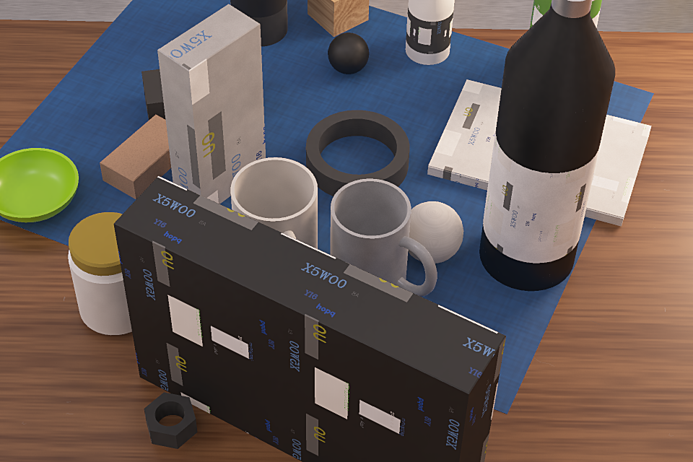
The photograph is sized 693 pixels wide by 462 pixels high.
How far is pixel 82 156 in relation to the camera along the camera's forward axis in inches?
52.79

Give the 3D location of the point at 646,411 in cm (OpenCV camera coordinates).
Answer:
(25.3, 15.3, 115.5)

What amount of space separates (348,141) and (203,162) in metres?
0.180

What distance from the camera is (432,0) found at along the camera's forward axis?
137.9cm

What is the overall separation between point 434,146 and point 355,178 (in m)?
0.107

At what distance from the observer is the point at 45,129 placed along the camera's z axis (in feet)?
4.476

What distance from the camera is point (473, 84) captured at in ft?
4.593

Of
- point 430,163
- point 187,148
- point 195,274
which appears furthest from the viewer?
point 430,163

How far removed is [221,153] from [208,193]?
44 mm

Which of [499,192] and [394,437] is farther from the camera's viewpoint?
[499,192]

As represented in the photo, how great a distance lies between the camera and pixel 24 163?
4.311ft

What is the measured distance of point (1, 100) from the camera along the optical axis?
54.77 inches

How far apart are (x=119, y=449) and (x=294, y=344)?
0.216 m

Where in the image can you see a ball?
(436, 229)

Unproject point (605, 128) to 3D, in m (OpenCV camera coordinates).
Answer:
(0.258, -0.102, 1.361)

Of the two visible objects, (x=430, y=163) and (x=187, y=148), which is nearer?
(x=187, y=148)

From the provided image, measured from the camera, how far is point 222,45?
1173mm

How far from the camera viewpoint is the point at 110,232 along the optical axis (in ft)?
3.768
